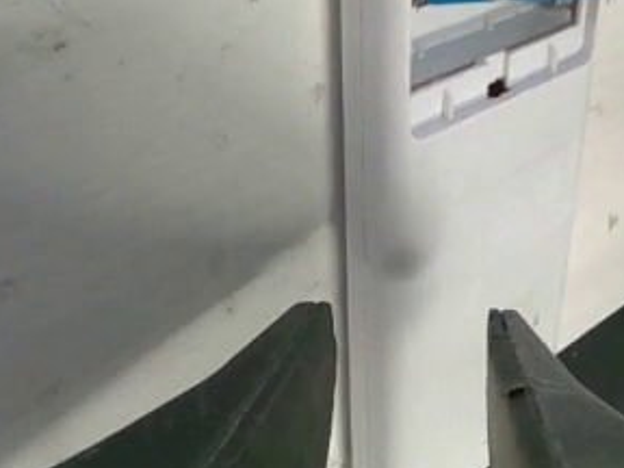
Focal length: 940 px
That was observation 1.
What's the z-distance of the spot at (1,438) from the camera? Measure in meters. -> 0.144 meters
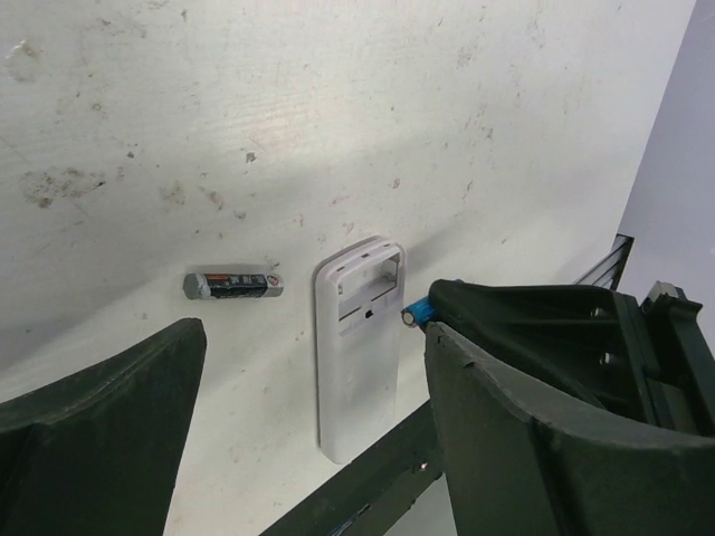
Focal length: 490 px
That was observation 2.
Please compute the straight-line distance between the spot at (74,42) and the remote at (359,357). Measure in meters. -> 0.184 meters
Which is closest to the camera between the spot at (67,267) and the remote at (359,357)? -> the spot at (67,267)
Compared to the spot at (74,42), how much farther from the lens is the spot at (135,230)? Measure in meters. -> 0.031 meters
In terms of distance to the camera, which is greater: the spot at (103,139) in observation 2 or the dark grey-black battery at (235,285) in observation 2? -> the dark grey-black battery at (235,285) in observation 2
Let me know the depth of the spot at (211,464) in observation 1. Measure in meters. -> 0.085 meters
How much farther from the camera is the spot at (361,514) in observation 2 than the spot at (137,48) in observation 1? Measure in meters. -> 0.238 meters
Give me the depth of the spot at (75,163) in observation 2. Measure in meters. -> 0.133 meters
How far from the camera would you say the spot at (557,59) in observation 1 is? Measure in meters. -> 0.169 meters
